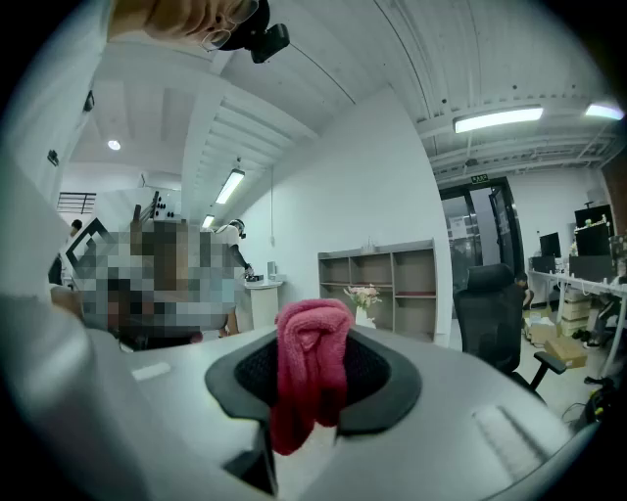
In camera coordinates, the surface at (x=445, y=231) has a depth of 742 millimetres.
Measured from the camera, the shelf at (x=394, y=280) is 857 millimetres away.
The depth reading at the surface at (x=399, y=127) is 916 millimetres.
